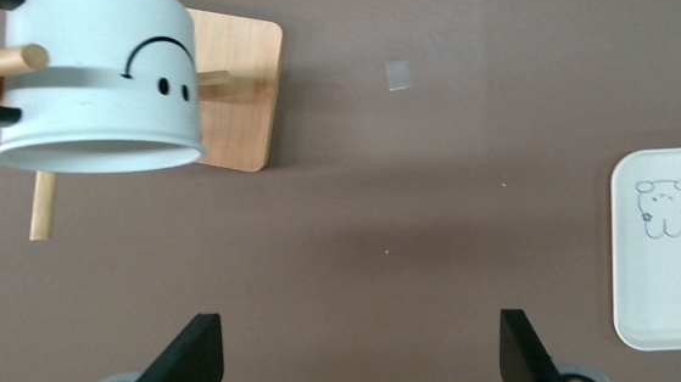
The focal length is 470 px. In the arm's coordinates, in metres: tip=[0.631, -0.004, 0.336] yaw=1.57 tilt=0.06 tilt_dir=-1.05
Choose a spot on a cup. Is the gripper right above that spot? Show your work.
Cup: at (104, 78)
Where the gripper would land: (401, 164)
Offset right in the image ≈ -0.126 m
Offset up in the image ≈ 0.088 m
Image right, in the arm's axes = (cos(yaw), sin(yaw)) = (cos(1.57), sin(1.57)) = (0.001, 1.000)
Image up, in the arm's axes = (-sin(yaw), cos(yaw)) = (-1.000, 0.001)
Move = offset right · image right + offset up · image up = -0.126 · (0.001, 1.000) + 0.088 · (-1.000, 0.001) = (-0.088, -0.126) m
New position = tip + move = (0.631, -0.004) + (-0.088, -0.126) = (0.543, -0.130) m
Length of the move = √((-0.088)² + (-0.126)²) = 0.154 m
Lined up (within 0.02 m)? 0.154 ≥ 0.02, so no
